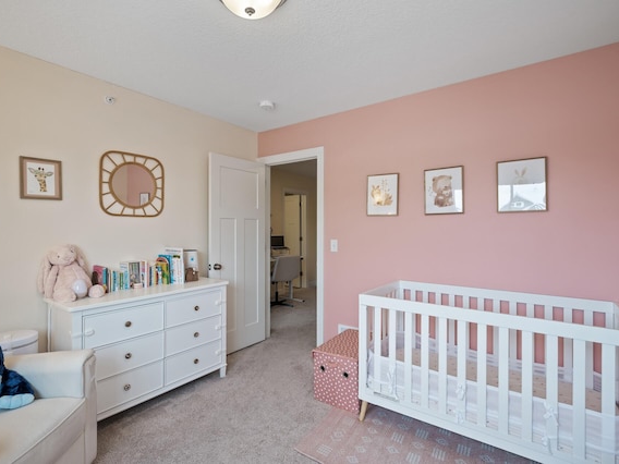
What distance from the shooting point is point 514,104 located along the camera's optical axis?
2.18m

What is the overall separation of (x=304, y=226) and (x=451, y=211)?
432 cm

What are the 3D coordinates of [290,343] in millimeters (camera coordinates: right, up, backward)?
(-220, -1241, -3359)

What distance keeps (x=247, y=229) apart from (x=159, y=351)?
4.92ft

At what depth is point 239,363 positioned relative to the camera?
2857 mm

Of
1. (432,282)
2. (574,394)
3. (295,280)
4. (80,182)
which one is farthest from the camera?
(295,280)

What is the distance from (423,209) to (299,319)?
2.47 m

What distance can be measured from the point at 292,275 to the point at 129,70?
3.72 meters

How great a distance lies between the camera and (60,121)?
2.02 m

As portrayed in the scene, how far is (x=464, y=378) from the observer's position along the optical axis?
5.43 feet

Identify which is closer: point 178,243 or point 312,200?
point 178,243

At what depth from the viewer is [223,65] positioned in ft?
6.72

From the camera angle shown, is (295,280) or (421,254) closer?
(421,254)

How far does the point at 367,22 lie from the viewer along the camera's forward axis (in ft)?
5.42

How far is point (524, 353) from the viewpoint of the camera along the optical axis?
1509 mm

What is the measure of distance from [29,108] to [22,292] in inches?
46.7

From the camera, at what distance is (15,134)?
183 centimetres

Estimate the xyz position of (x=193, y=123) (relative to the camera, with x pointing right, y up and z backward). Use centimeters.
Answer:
(-111, 103, -285)

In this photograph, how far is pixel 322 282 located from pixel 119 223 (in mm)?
1859

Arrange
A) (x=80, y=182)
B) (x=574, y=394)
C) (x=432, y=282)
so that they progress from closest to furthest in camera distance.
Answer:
(x=574, y=394)
(x=80, y=182)
(x=432, y=282)

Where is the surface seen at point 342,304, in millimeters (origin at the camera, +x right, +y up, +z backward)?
(313, -700, -2939)

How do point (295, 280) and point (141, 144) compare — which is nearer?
point (141, 144)

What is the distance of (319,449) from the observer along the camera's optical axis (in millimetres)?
1735
